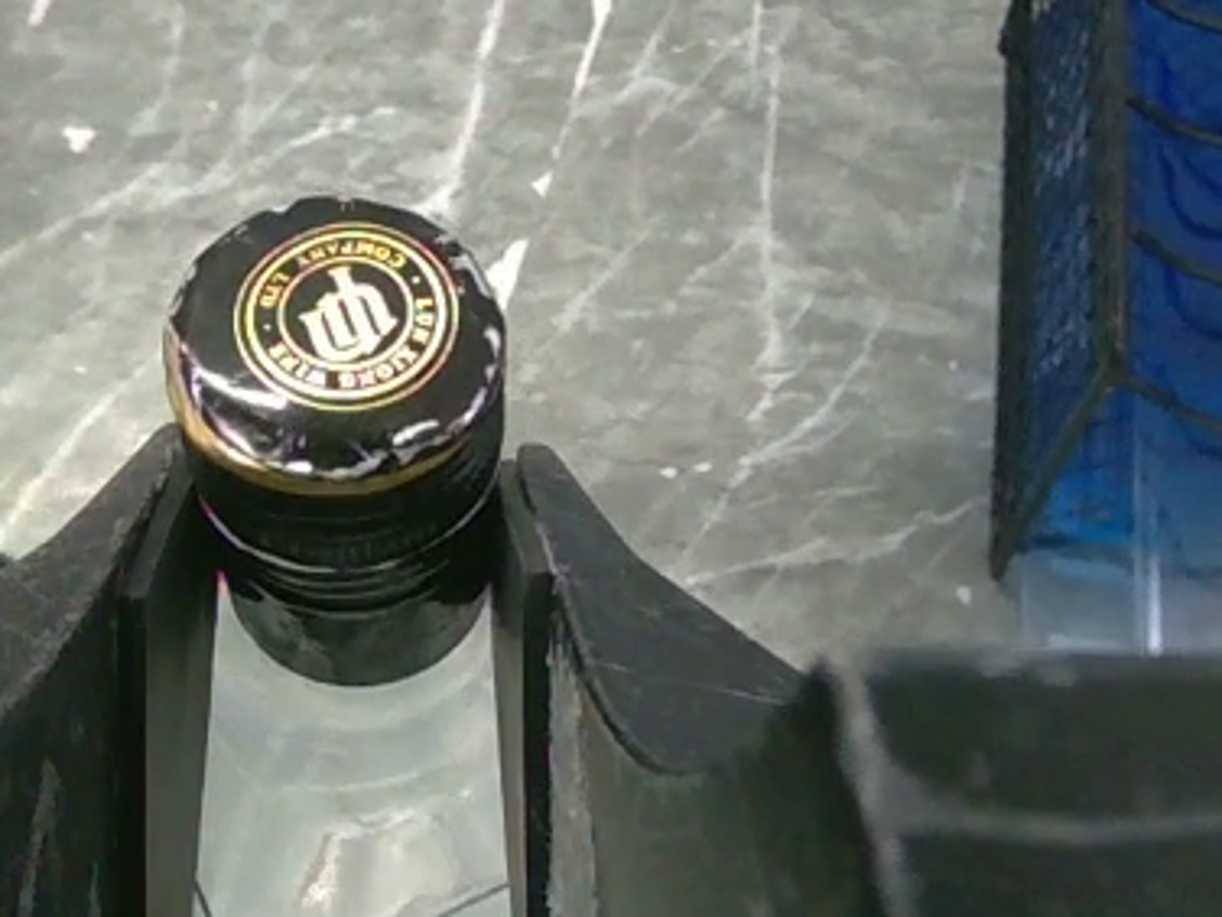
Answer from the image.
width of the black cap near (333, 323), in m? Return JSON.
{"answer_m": 0.026}

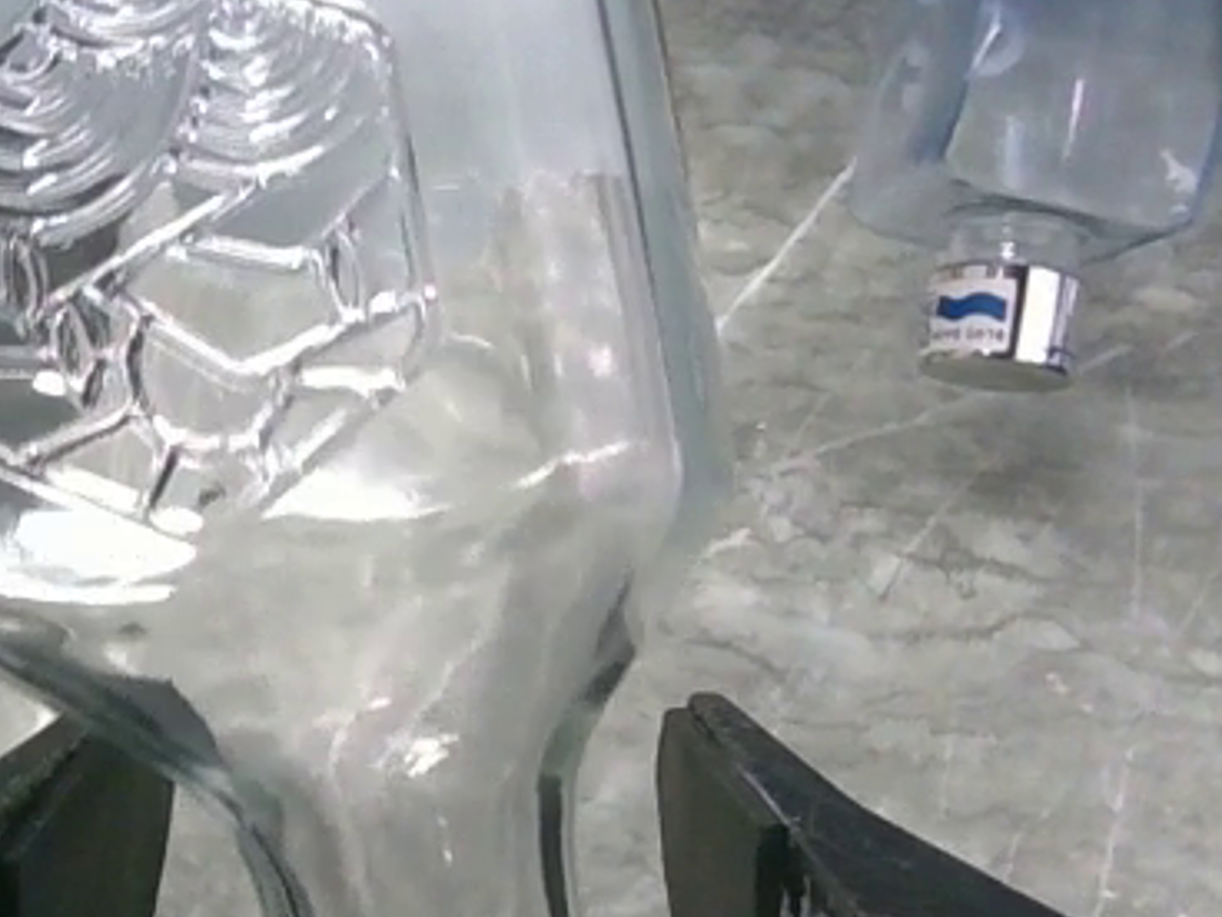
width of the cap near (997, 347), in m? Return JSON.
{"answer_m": 0.029}

